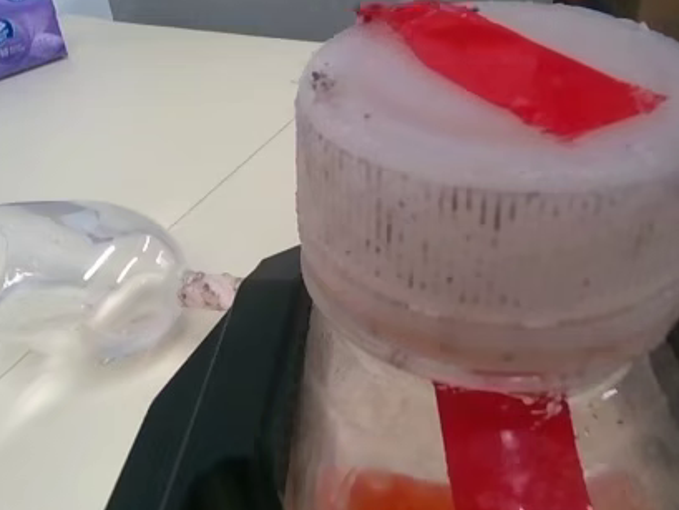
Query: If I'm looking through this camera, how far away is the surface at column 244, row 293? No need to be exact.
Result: 0.07 m.
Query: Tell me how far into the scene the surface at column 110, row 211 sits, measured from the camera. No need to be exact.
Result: 0.30 m.
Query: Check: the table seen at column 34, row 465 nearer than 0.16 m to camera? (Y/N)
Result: N.
